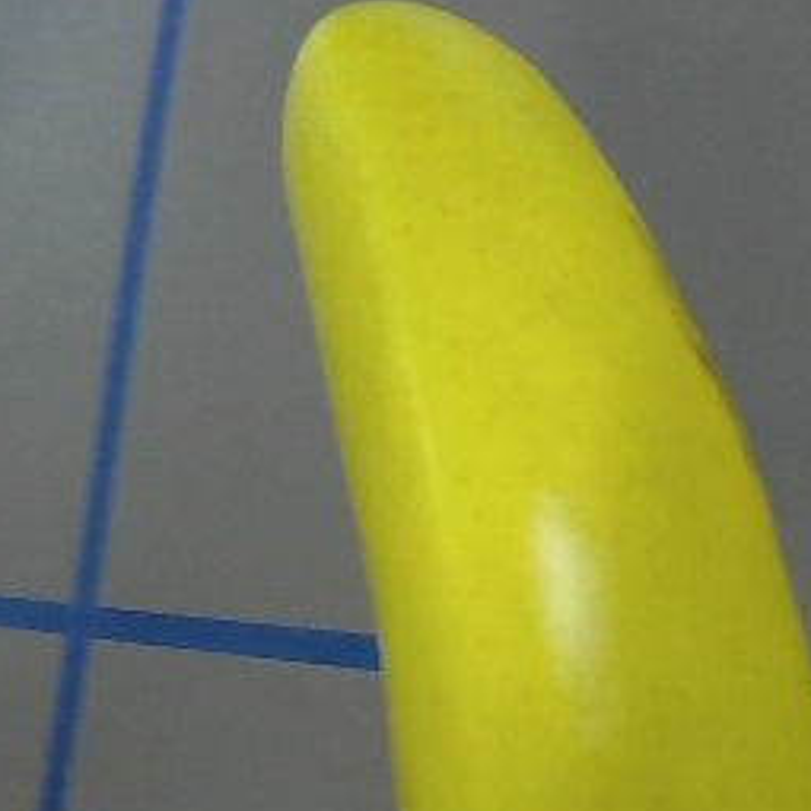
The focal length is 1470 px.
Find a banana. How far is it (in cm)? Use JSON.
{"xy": [612, 755], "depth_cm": 10.5}
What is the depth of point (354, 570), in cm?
42.4
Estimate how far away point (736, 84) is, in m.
0.401
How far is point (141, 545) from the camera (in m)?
0.462
